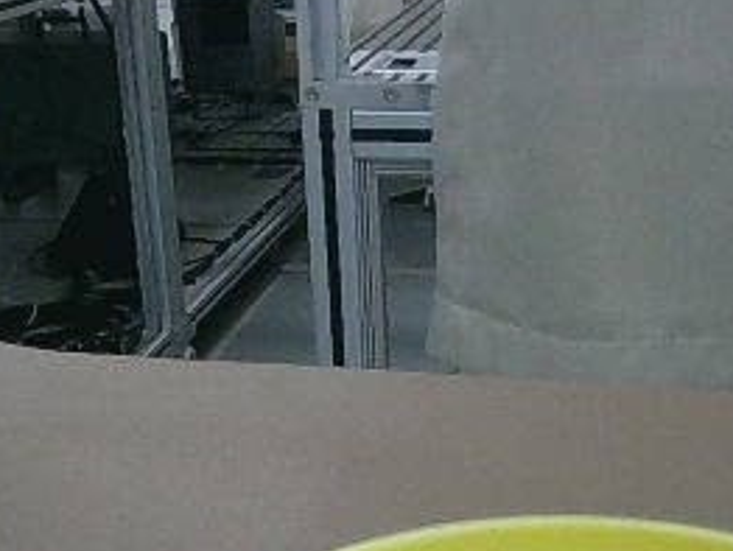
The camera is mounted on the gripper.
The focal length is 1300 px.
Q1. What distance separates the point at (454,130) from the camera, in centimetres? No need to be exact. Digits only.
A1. 94

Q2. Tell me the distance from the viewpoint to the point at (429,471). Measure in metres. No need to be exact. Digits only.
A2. 0.34

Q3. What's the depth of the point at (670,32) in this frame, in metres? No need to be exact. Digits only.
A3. 0.90

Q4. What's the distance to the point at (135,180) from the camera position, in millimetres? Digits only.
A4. 2291

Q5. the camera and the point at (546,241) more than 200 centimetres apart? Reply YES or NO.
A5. NO

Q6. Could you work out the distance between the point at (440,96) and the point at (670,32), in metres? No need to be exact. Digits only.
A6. 0.17

